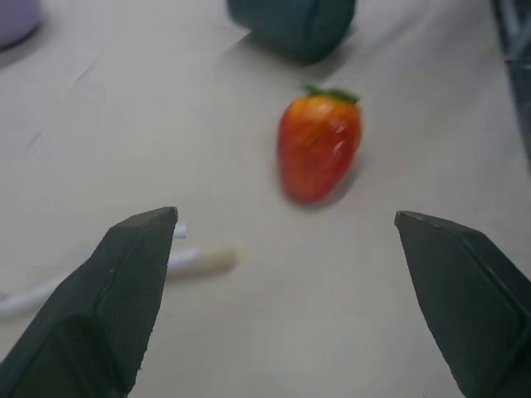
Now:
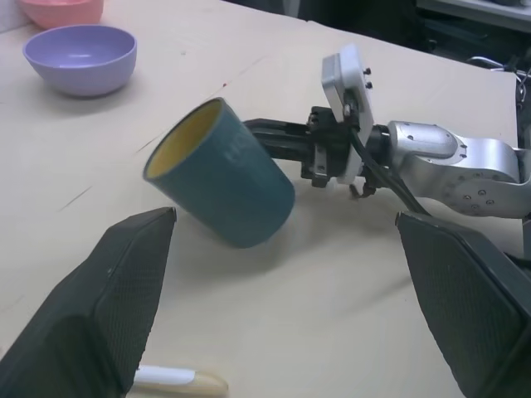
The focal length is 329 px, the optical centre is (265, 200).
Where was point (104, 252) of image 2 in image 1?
on the gripper
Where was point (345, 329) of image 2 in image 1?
[343, 205]
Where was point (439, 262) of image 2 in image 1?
on the gripper
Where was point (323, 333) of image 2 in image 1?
[322, 217]
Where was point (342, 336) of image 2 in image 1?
[342, 212]
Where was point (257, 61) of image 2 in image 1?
out of view
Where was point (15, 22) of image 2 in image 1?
out of view
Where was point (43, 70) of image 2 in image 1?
out of view
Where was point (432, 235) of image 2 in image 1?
on the gripper
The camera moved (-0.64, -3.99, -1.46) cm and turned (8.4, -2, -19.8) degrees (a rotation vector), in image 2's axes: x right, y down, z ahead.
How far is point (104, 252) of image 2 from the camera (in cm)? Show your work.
Same point in image 1: it moves with the camera, so can't triangulate
Depth ≈ 6.8 cm
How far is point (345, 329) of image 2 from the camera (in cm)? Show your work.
Same point in image 1: (343, 205)
Lens distortion: small
With the camera's turn undone = (343, 205) rotated by (-8.4, 2, 19.8) degrees = (342, 282)
Disparity in y = 282 - 329 = -47 px
Pixels from centre = 282 - 200 = 82 px
Depth = (focal length × move down - pixels from centre × move ahead) / disparity = (329 × (-3.99) - 82 × (-1.46)) / (-47) = (-1312.71 - (-119.72)) / (-47) = -1192.99 / (-47) = 25.4 cm
